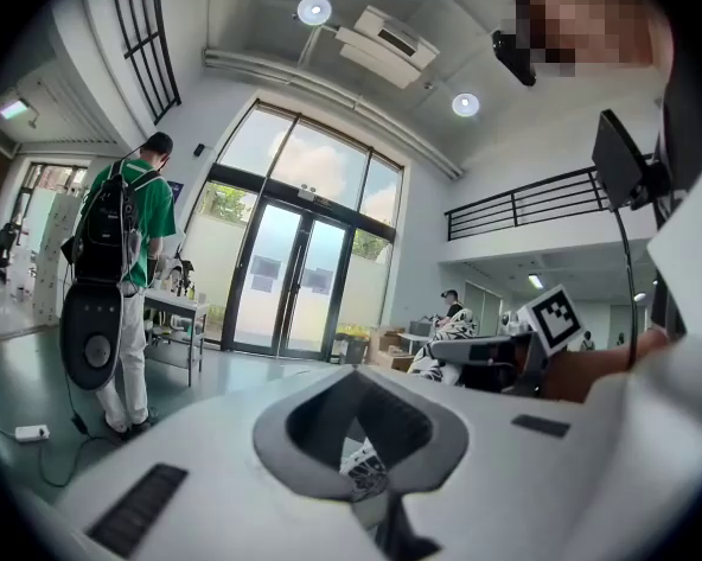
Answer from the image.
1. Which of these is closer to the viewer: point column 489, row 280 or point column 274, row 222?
point column 274, row 222
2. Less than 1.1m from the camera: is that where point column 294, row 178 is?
No.
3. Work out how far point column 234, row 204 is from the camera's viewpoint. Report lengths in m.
2.33
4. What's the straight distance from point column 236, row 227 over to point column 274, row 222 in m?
0.57
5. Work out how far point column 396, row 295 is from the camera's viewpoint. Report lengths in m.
3.12
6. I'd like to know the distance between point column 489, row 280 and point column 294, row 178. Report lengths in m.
5.95
